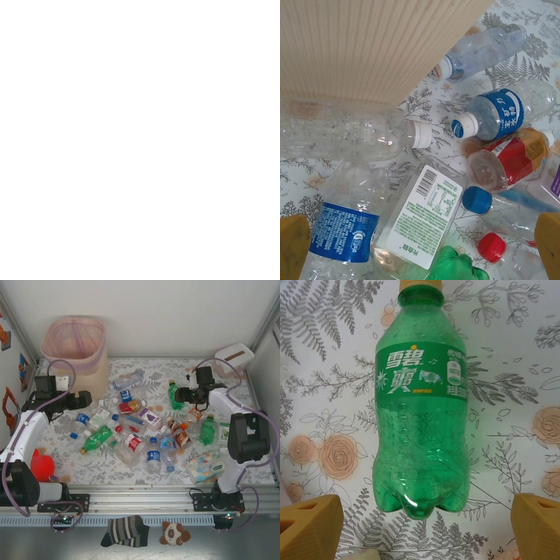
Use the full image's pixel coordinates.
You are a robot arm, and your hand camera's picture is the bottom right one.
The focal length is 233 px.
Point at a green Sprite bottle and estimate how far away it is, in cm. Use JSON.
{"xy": [420, 421], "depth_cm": 12.9}
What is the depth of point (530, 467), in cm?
16.3
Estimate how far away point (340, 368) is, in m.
0.213
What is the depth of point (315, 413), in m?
0.216
